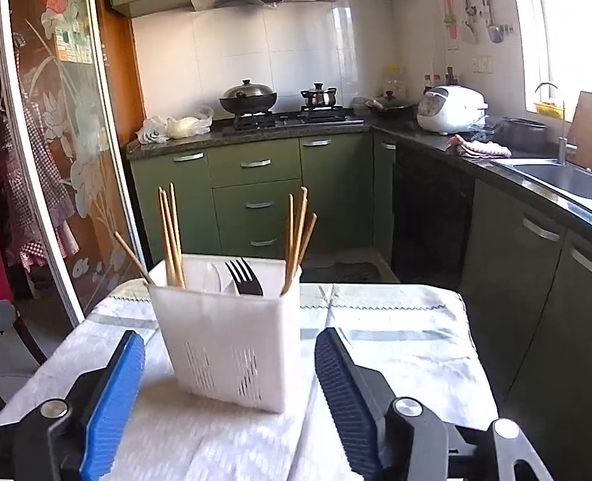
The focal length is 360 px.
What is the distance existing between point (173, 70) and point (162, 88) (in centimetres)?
14.3

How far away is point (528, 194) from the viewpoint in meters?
0.781

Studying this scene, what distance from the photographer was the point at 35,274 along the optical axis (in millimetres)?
1795

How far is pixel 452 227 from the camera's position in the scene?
3.934 ft

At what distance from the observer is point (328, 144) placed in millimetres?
1819

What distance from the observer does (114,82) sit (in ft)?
5.290

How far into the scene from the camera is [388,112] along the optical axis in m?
1.881

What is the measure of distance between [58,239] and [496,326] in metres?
1.414

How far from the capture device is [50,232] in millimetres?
874

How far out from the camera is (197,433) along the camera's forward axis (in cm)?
33.2

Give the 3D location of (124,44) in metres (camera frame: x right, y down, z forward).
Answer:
(-1.002, -1.244, 1.802)

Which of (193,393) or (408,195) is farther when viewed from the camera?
(408,195)

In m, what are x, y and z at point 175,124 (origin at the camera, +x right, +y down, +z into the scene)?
(-0.651, -0.653, 1.848)

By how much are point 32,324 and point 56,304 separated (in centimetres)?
22.2

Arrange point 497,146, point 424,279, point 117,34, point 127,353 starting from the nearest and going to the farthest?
point 127,353
point 497,146
point 424,279
point 117,34

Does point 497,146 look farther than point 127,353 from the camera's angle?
Yes

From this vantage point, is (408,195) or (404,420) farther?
(408,195)

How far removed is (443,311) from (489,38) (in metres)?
1.595

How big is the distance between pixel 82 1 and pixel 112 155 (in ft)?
2.606

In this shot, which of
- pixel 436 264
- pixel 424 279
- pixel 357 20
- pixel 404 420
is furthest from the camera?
pixel 357 20

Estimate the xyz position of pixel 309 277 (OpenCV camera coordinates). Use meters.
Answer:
(0.076, 0.203, 1.983)

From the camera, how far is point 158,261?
1.952 m

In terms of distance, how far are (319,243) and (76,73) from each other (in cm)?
153.2
